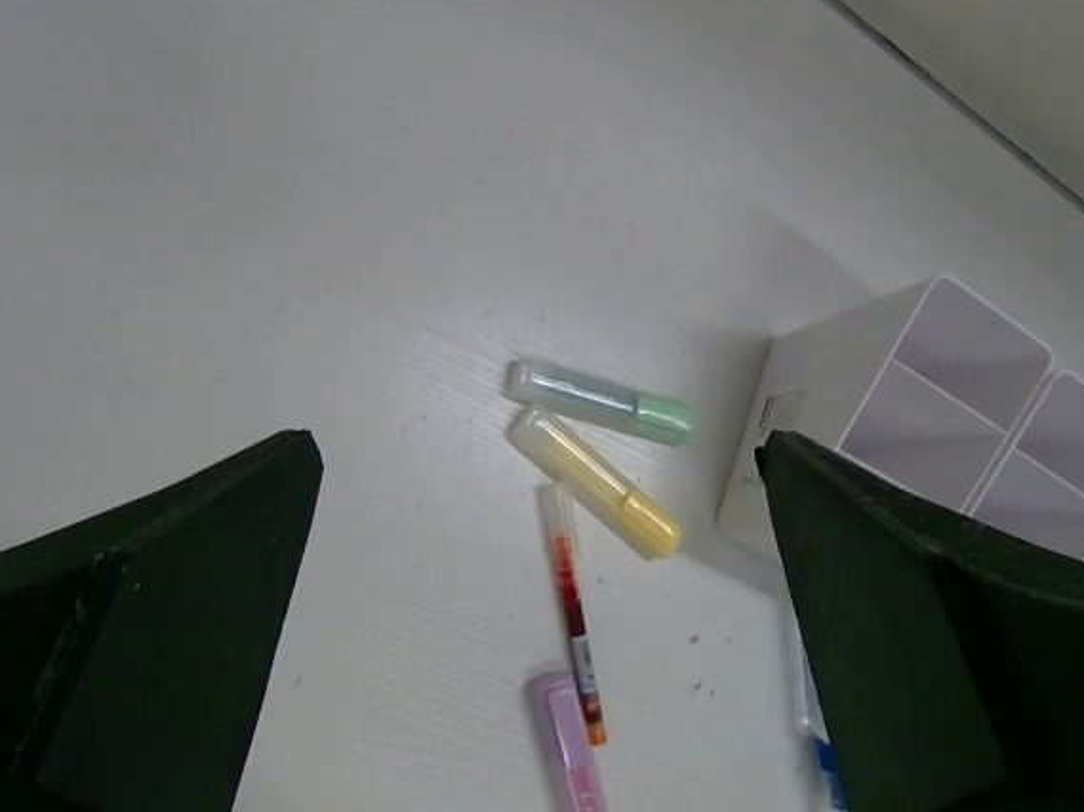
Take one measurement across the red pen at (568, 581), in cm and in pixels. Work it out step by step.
Physical size ~ 13.9 cm
Edges: (554, 483), (592, 743)
Apparent size = sqrt((592 - 554)**2 + (743 - 483)**2) = 263 px
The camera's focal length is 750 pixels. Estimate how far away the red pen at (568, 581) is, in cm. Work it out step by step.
Depth = focal length * physical size / apparent size = 750 * 13.9 / 263 = 39.6 cm
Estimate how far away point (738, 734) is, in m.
0.435
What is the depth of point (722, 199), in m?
0.504
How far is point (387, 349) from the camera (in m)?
0.392
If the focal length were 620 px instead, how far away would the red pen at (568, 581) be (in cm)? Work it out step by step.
Depth = focal length * physical size / apparent size = 620 * 13.9 / 263 = 32.8 cm
